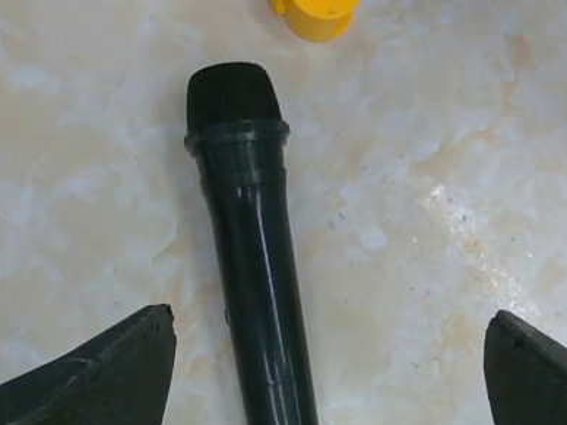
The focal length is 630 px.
less depth (the surface at 284,224 vs the surface at 478,79) ... the surface at 284,224
measured depth of the surface at 548,142 ... 34.6 cm
sensor-to-surface at 160,362 distance ... 14.1 cm
measured depth of the surface at 192,21 ... 33.8 cm
the surface at 326,148 z distance from camera ... 33.6 cm
depth at the surface at 330,303 ... 32.8 cm
dist the surface at 192,21 to the surface at 478,79 ... 15.8 cm
